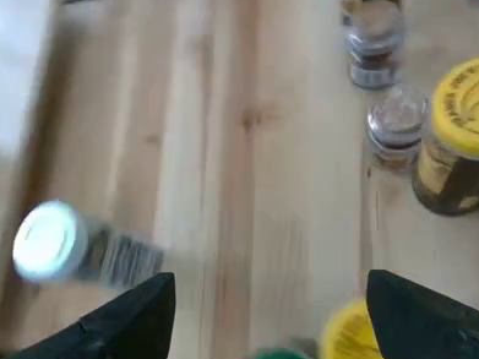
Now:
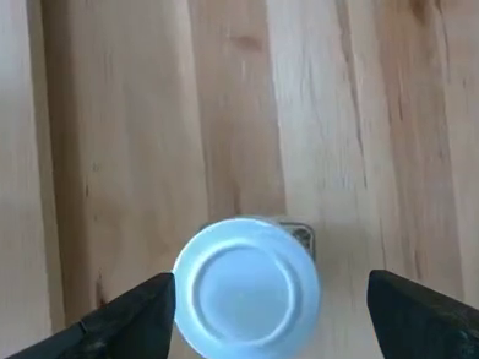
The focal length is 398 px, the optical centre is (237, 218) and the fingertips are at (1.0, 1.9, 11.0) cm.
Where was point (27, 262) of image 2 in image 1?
out of view
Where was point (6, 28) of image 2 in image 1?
[16, 127]
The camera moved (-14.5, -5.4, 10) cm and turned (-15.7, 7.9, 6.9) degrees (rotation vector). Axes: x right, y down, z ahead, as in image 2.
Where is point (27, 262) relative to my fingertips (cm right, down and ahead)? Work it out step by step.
Match in image 1: out of view, so can't triangulate
Depth by eye: about 19.2 cm
Right of the camera = (x - centre x) * depth / focal length = (27 - 237) * 19.2 / 398 = -10.1 cm
Down from the camera = (y - centre y) * depth / focal length = (262 - 218) * 19.2 / 398 = 2.1 cm
Offset = (right, down, depth) - fingertips = (-10.1, 2.1, 19.2) - (1.0, 1.9, 11.0) = (-11.1, 0.2, 8.2) cm
Between the fingers? no
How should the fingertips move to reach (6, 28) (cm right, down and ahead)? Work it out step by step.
Match in image 1: (16, 127)
Lens distortion: small
Corrected for the turn = (16, 127) rotated by (15.7, -7.9, -6.9) degrees = (-111, 23)
Shift in x = -111 - 6 = -117 px
Pixels from centre = -111 - 237 = -348 px
Depth = (focal length * move right - pixels from centre * move ahead) / shift = (398 * (-14.5) - (-348) * 10) / (-117) = (-5771 - (-3480)) / (-117) = -2291 / (-117) = 19.6 cm
Right of the camera: about -11.6 cm
Down from the camera: about -9.5 cm
Offset = (right, down, depth) - fingertips = (-11.6, -9.5, 19.6) - (1.0, 1.9, 11.0) = (-12.6, -11.4, 8.6) cm
Between the fingers? no
